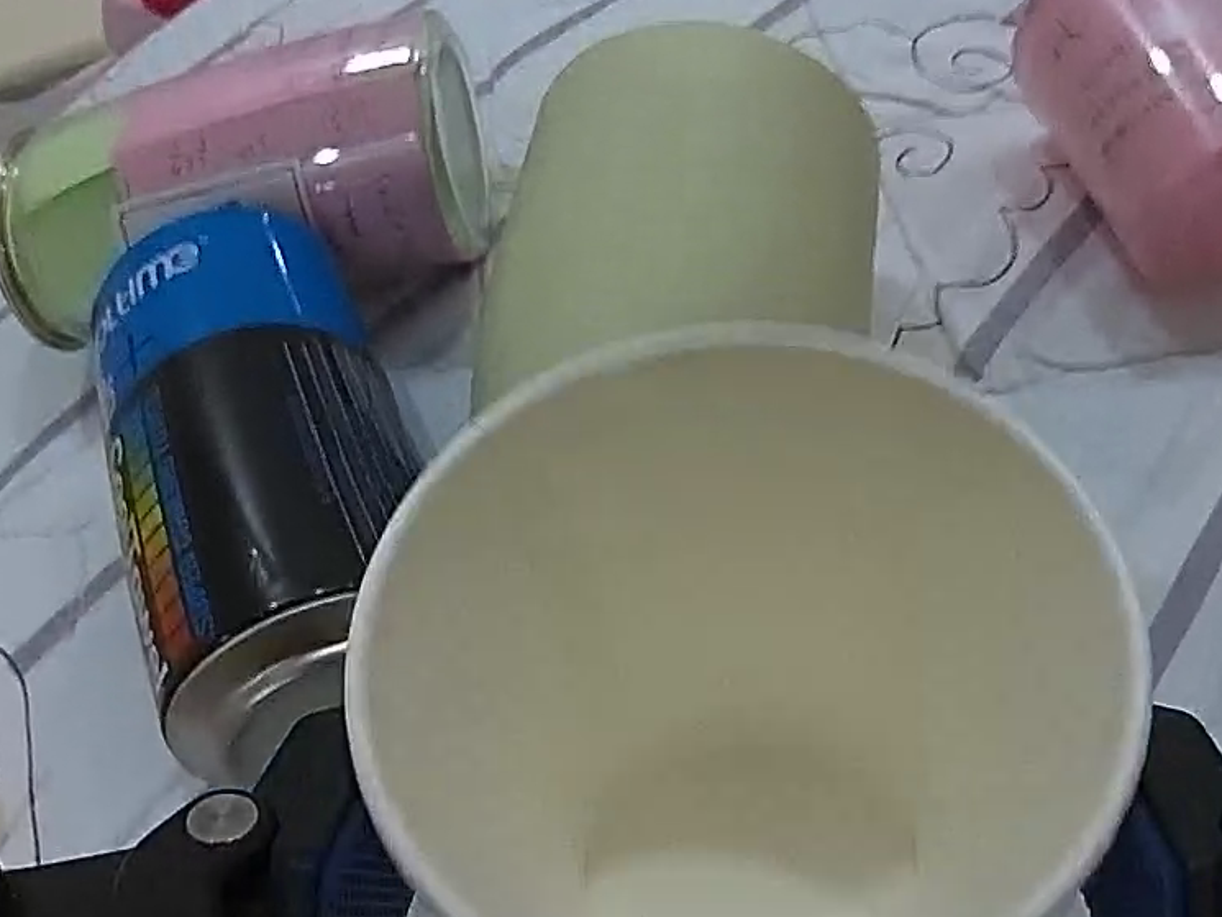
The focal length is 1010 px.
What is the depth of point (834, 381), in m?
0.100
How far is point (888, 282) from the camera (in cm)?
23.9
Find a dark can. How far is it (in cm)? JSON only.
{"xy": [263, 455], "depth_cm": 15.4}
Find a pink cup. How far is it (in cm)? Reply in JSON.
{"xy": [1165, 92], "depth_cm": 20.2}
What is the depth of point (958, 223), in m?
0.248
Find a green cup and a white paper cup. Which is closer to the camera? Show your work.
Green cup: pixel (699, 166), depth ≈ 17.5 cm
White paper cup: pixel (673, 789), depth ≈ 11.4 cm
Compare the depths: 11.4 < 17.5
Answer: white paper cup
